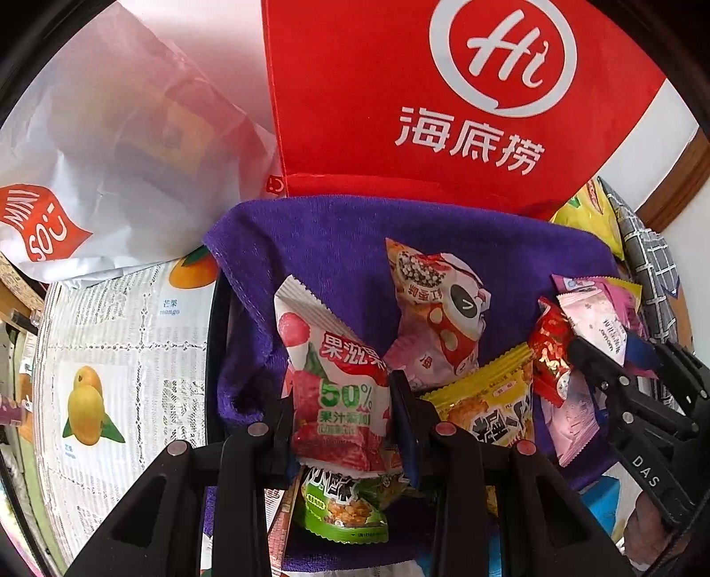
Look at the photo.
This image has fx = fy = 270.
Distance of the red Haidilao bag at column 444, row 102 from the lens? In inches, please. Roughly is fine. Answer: 4 in
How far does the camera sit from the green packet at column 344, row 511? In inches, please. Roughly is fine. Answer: 3 in
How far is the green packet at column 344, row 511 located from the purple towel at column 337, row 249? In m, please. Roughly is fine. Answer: 0.15 m
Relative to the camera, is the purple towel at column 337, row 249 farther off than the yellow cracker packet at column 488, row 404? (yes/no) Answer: yes
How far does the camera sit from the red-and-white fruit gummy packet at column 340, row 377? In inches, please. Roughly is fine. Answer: 3 in
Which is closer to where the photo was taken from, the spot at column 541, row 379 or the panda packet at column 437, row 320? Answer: the panda packet at column 437, row 320
